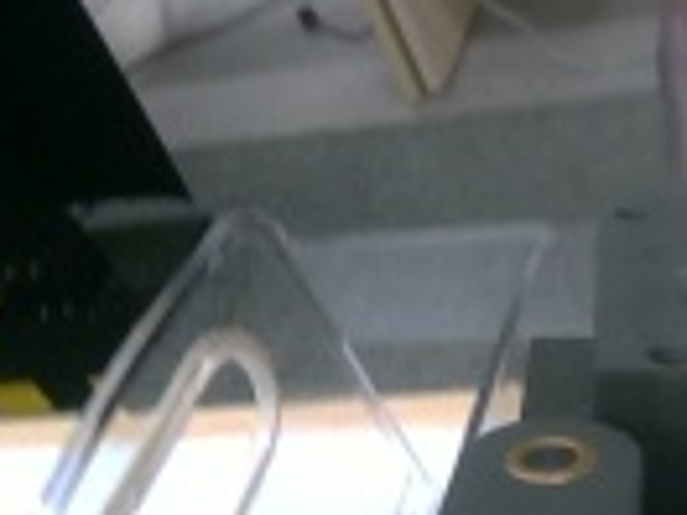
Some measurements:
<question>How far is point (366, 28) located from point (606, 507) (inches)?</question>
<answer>approx 79 inches</answer>
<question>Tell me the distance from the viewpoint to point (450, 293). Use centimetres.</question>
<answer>Depth: 31 centimetres.</answer>
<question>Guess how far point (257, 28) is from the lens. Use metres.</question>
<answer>That's 2.18 metres.</answer>
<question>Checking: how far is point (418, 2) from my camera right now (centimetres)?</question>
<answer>Close to 173 centimetres.</answer>
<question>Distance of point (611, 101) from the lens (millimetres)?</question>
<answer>Its depth is about 1596 millimetres.</answer>
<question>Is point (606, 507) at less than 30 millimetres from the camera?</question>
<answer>No</answer>
